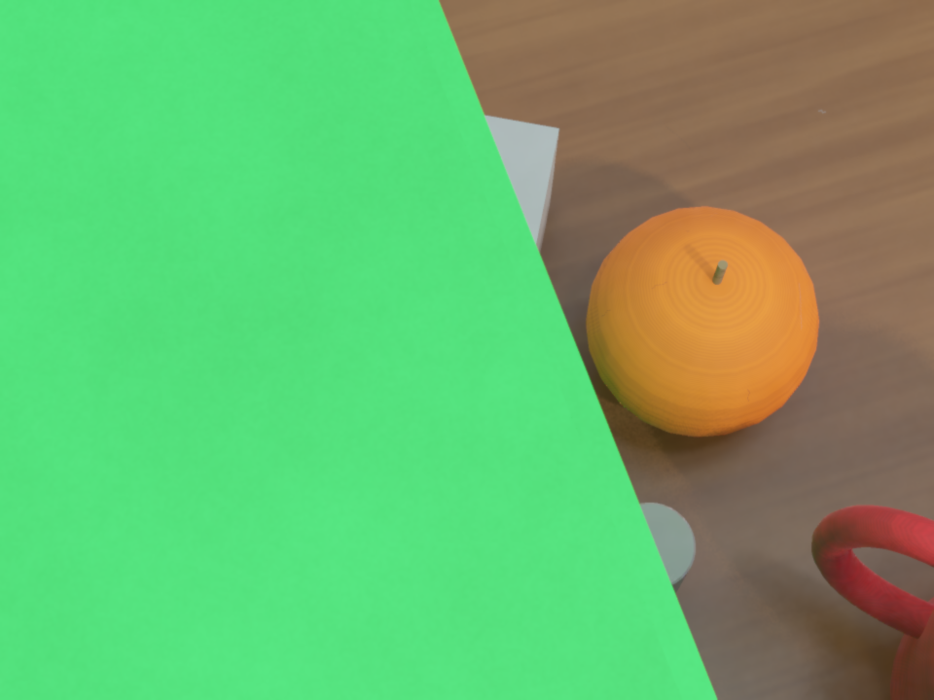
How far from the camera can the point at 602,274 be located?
45.0 centimetres

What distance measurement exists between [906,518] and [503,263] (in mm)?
192

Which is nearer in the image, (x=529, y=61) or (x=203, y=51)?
(x=203, y=51)

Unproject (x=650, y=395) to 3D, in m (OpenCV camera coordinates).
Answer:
(0.048, 0.012, 0.440)

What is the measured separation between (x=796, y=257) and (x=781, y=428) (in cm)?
5.6

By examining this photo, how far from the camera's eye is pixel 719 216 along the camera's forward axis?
44.6 cm

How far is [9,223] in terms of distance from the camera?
22.7 centimetres

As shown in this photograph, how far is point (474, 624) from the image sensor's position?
20.8 centimetres

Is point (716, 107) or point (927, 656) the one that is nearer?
point (927, 656)

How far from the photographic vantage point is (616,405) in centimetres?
48.0

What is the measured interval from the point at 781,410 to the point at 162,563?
11.72 inches

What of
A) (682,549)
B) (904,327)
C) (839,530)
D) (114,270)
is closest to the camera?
(114,270)

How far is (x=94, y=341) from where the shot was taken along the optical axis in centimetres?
22.1

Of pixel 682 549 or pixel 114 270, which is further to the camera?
pixel 682 549

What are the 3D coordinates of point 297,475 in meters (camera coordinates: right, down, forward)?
(-0.022, 0.016, 0.215)

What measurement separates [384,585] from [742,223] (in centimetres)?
25.6

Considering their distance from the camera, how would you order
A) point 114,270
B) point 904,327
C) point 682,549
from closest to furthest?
1. point 114,270
2. point 682,549
3. point 904,327

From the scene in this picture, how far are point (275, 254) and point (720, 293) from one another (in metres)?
0.223

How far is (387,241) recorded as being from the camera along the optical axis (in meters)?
0.227

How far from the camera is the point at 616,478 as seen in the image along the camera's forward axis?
0.706 feet

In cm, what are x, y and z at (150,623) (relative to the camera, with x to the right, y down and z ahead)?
(-3.9, 3.4, 20.8)

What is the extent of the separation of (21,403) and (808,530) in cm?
29.5

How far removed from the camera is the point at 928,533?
0.381m
